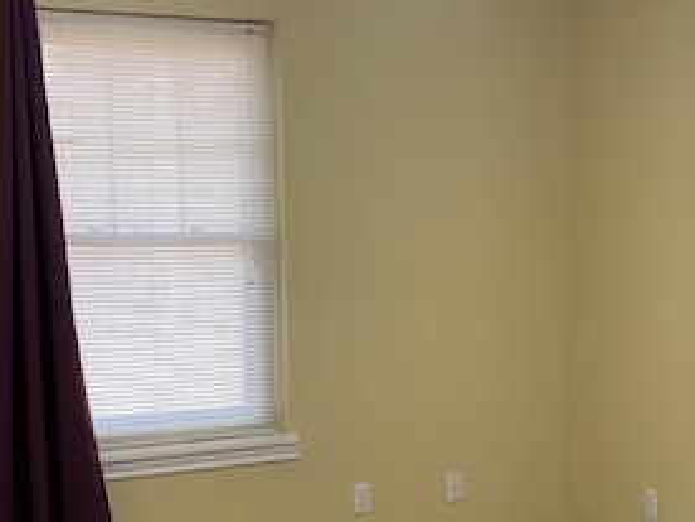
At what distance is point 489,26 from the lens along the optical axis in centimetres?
438

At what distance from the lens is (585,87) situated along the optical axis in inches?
175

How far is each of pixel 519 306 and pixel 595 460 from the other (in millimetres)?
660

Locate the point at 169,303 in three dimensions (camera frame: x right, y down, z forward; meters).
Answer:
(-0.61, 0.15, 3.99)

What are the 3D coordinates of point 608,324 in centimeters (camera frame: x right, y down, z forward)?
(98, 24, 434)

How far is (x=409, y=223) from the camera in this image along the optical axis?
14.0 ft

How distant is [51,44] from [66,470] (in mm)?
1345

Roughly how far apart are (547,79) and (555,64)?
7 centimetres

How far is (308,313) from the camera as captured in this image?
13.5 feet

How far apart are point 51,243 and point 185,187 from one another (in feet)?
1.87

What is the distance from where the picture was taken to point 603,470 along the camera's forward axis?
4360 mm

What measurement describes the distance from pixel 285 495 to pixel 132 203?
1.15 m

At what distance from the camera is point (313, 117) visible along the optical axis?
411 centimetres

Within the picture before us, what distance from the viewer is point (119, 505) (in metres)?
3.86

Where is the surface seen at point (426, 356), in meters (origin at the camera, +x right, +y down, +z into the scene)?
(0.30, 0.36, 4.32)

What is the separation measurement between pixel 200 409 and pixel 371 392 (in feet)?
2.07

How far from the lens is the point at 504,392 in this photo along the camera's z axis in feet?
14.7

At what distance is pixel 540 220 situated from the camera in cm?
449
